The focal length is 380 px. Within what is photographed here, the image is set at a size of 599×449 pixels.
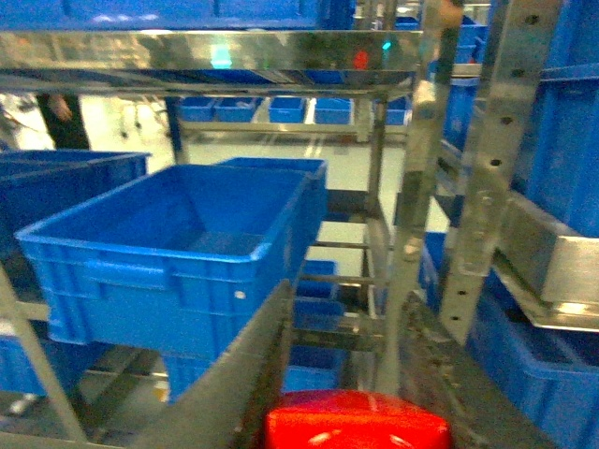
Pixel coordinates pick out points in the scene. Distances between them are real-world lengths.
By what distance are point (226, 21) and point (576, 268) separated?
466 millimetres

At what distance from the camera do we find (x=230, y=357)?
7.0 cm

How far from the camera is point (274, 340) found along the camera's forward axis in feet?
0.249

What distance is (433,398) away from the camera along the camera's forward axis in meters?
0.072

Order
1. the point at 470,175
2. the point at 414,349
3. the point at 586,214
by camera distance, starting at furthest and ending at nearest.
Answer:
the point at 470,175
the point at 586,214
the point at 414,349

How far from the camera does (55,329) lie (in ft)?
1.693

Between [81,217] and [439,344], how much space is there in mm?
629

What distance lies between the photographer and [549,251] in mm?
374

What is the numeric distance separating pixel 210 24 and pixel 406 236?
0.361 meters

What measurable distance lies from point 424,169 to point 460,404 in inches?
16.83

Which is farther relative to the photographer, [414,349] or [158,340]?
[158,340]

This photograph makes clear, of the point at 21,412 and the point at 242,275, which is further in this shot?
the point at 21,412

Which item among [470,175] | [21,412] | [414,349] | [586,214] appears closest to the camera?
[414,349]

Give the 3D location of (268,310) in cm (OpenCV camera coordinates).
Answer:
(-0.8, 1.7, 8.5)

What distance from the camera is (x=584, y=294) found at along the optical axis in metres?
0.380

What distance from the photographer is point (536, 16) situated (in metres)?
0.376

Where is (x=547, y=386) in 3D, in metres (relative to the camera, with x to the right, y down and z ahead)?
(0.345, 0.218, 0.532)

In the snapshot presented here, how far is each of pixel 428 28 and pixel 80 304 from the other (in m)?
0.531

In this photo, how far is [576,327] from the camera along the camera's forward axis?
41.7 cm

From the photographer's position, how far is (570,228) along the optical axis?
37.5 centimetres

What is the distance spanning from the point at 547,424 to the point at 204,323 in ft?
1.754

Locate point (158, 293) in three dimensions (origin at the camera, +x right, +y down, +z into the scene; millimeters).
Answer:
(-181, 74, 463)
